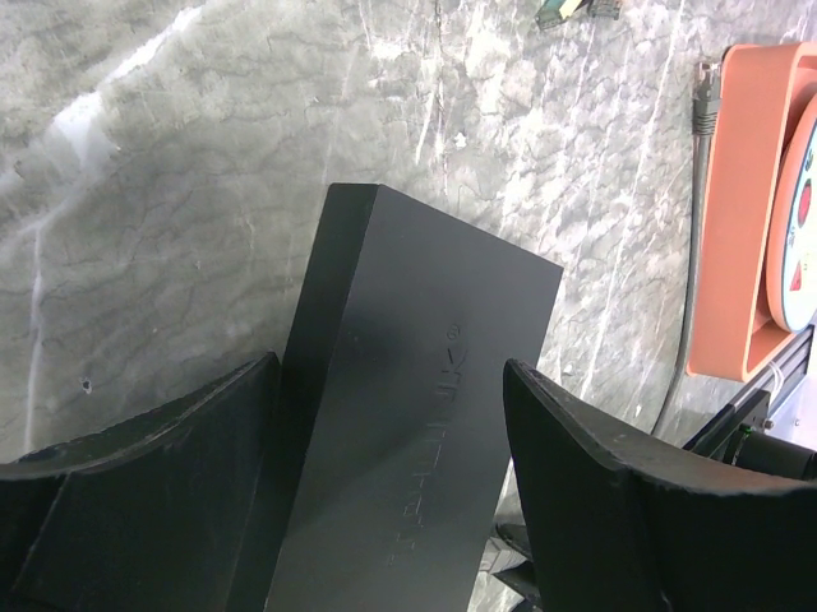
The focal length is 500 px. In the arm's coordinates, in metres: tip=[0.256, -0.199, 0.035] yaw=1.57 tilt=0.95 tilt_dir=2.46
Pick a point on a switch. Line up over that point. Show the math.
Switch: pixel (423, 292)
Where the gripper would land: (385, 367)
Offset right in the picture ≈ 0.014 m
Offset up in the picture ≈ 0.021 m
Picture right, in the arm's axes = (cos(yaw), sin(yaw)) = (cos(1.57), sin(1.57)) = (0.001, 1.000)
Picture up, in the arm's axes = (-sin(yaw), cos(yaw)) = (-1.000, 0.001)
Move = offset right · picture right + offset up · picture up = 0.014 · (0.001, 1.000) + 0.021 · (-1.000, 0.001) = (-0.021, 0.014) m
Target = tip + move = (0.256, -0.199) + (-0.021, 0.014) = (0.235, -0.185) m
Length of the move = √((-0.021)² + 0.014²) = 0.025 m
Lined up before moving (within 0.02 m)? 0.025 ≥ 0.02, so no
